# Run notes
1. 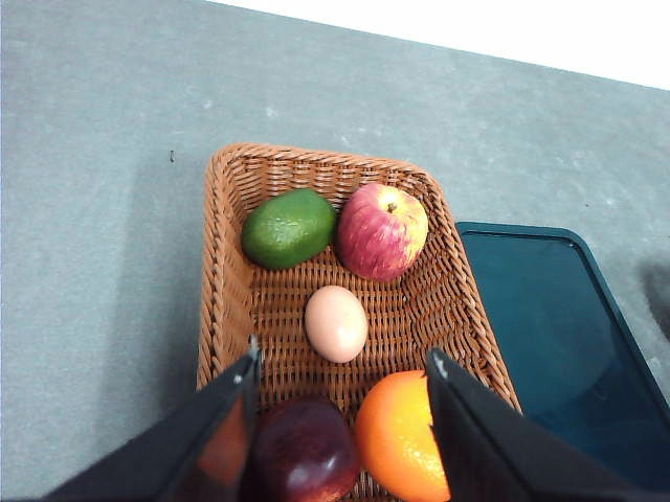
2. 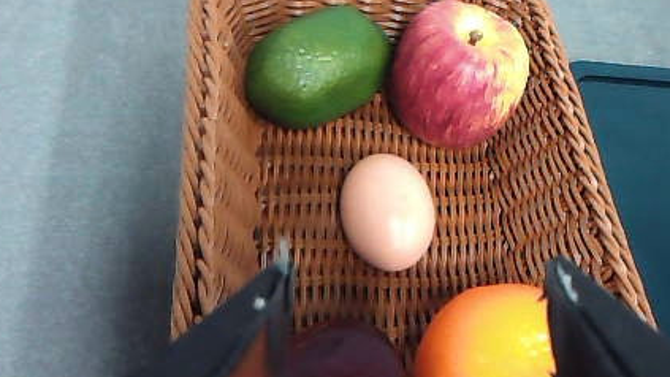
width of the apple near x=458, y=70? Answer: about 2.7in
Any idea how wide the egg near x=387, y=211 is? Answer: about 1.7in
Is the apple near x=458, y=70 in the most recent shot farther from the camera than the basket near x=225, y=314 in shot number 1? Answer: yes
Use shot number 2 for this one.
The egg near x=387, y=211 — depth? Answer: about 12.9in
